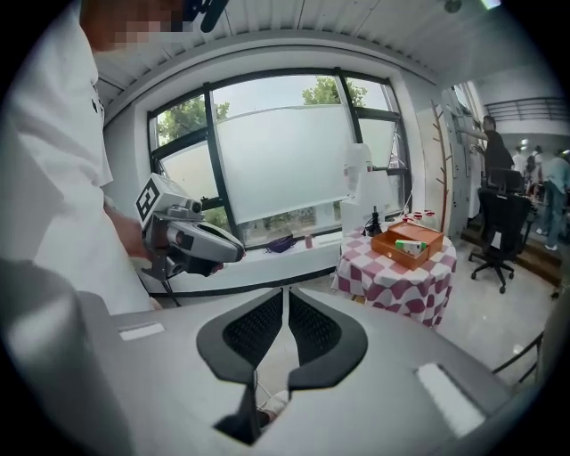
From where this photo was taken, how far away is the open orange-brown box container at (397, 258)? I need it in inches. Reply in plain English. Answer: The open orange-brown box container at (397, 258) lies at roughly 17.4 inches from the camera.
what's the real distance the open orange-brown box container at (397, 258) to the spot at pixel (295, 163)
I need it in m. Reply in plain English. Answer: Measured point to point, the open orange-brown box container at (397, 258) and the spot at pixel (295, 163) are 1.399 meters apart.
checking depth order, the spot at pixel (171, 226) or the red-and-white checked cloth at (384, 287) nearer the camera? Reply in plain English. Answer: From the camera's viewpoint, the closer of the spot at pixel (171, 226) and the red-and-white checked cloth at (384, 287) is the spot at pixel (171, 226).
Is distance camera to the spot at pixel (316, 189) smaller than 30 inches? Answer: no
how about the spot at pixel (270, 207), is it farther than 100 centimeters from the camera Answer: yes
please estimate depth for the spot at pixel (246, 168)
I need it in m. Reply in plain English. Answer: In camera coordinates, the spot at pixel (246, 168) has a depth of 1.466 meters.
